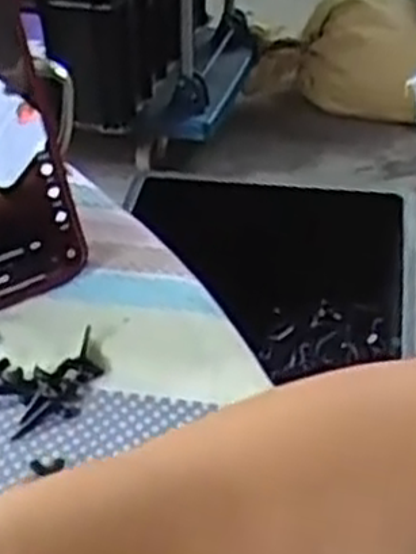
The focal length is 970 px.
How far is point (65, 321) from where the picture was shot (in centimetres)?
44.9

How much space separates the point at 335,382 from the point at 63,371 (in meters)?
0.130

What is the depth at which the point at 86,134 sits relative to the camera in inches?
81.36

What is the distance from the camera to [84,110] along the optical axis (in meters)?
2.008

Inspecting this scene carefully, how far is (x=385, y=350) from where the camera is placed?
1.501 m

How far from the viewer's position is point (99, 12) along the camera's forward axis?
6.083ft

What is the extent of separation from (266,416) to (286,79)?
92.56 inches

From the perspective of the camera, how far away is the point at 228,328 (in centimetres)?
45.5

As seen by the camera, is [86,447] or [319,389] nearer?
[319,389]

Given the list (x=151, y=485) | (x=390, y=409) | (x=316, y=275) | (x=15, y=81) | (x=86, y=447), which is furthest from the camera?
(x=316, y=275)

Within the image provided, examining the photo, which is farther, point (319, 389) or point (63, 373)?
point (63, 373)

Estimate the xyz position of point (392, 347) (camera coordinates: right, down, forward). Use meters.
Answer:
(0.285, 0.109, 1.516)

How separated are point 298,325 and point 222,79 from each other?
74.2 centimetres

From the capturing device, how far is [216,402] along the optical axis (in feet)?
1.353

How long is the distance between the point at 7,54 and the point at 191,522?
25.4 centimetres

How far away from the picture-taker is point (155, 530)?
10.74 inches

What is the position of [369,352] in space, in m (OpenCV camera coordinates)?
(0.249, 0.117, 1.515)

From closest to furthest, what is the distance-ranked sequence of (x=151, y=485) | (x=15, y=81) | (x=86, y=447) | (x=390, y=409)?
(x=151, y=485) → (x=390, y=409) → (x=86, y=447) → (x=15, y=81)

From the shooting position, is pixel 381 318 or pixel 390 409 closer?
pixel 390 409

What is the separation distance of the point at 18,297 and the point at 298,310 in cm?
111.1

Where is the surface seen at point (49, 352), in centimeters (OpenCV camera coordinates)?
(-7.1, 3.4, 43.2)

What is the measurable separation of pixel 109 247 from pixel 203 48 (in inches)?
76.81

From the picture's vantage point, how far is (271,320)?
5.154ft
